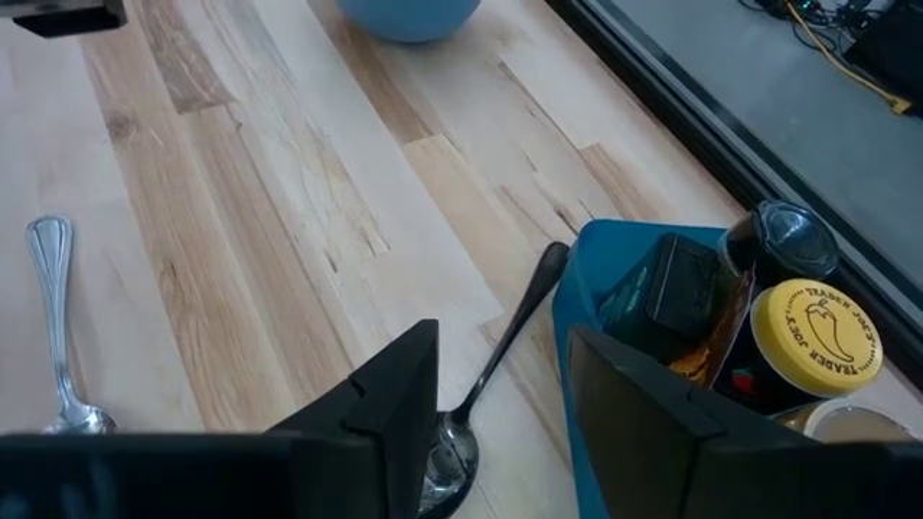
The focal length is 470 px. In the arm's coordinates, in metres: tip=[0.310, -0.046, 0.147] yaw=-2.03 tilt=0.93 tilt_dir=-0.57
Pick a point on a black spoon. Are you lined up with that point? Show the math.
Black spoon: pixel (453, 460)
Spot straight below the gripper: (439, 453)
Offset right in the image ~ 0.007 m
Offset up in the image ~ -0.003 m
Image right, in the arm's axes = (cos(yaw), sin(yaw)) = (cos(-2.03), sin(-2.03)) = (-0.443, -0.896)
Image up, in the arm's axes = (-sin(yaw), cos(yaw)) = (0.896, -0.443)
Move = offset right * image right + offset up * image up = 0.007 * (-0.443, -0.896) + (-0.003) * (0.896, -0.443) = (-0.006, -0.005) m
Goal = tip + move = (0.310, -0.046) + (-0.006, -0.005) = (0.304, -0.051) m
Distance to move = sqrt((-0.006)**2 + (-0.005)**2) = 0.008 m
Lined up (within 0.02 m)? 0.008 < 0.02, so yes
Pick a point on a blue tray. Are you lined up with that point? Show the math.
Blue tray: pixel (613, 242)
Spot straight below the gripper: (439, 453)
Offset right in the image ~ 0.092 m
Offset up in the image ~ 0.109 m
Image right, in the arm's axes = (cos(yaw), sin(yaw)) = (cos(-2.03), sin(-2.03)) = (-0.443, -0.896)
Image up, in the arm's axes = (-sin(yaw), cos(yaw)) = (0.896, -0.443)
Move = offset right * image right + offset up * image up = 0.092 * (-0.443, -0.896) + 0.109 * (0.896, -0.443) = (0.057, -0.131) m
Goal = tip + move = (0.310, -0.046) + (0.057, -0.131) = (0.367, -0.177) m
Distance to move = sqrt(0.057**2 + (-0.131)**2) = 0.143 m
Lined up (within 0.02 m)? 0.143 >= 0.02, so no
